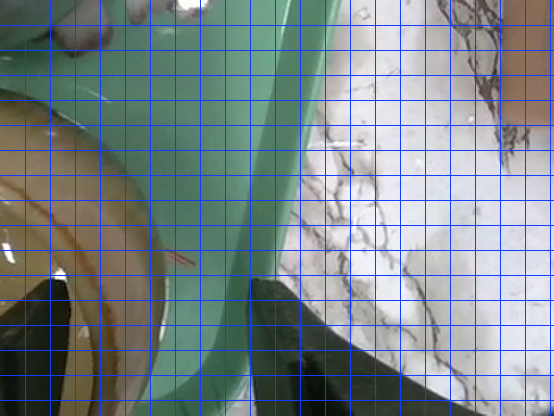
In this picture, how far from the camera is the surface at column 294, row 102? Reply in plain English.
Seen from the camera, the surface at column 294, row 102 lies at a depth of 8.1 in.
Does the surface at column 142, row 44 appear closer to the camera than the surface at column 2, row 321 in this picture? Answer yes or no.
no
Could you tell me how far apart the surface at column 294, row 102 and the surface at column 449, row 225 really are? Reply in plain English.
Between the surface at column 294, row 102 and the surface at column 449, row 225, the distance is 2.7 in.
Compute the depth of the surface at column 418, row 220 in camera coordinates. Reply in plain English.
The distance from the camera to the surface at column 418, row 220 is 9.0 in.
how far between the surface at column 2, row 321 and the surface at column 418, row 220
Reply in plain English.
The distance from the surface at column 2, row 321 to the surface at column 418, row 220 is 6.0 in.
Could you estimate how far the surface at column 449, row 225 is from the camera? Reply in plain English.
The distance between the lens and the surface at column 449, row 225 is 9.1 in.
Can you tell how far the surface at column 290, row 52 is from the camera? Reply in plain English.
The estimated depth of the surface at column 290, row 52 from the camera is 8.1 in.
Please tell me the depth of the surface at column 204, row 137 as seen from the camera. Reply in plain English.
The distance between the lens and the surface at column 204, row 137 is 8.3 in.
